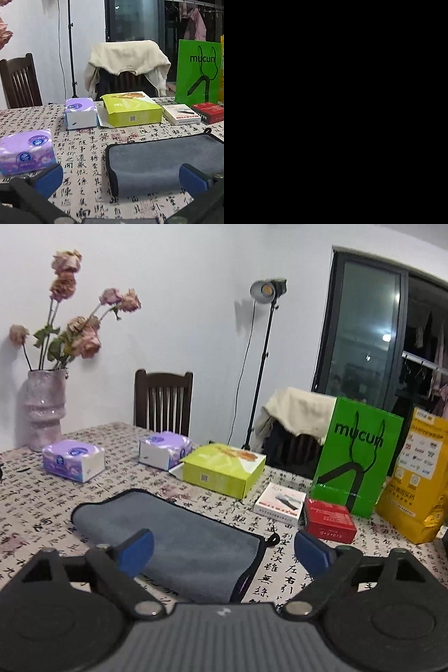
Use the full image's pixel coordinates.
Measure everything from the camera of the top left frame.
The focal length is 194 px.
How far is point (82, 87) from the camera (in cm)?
196.4
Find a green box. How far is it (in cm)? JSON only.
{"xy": [132, 110], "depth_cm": 61.1}
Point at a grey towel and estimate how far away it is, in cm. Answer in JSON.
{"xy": [172, 165], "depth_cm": 36.9}
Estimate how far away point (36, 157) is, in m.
0.390
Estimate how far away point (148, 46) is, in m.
1.528
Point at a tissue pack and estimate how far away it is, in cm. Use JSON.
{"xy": [27, 151], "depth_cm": 37.7}
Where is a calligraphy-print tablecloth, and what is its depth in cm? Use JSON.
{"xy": [84, 152], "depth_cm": 48.4}
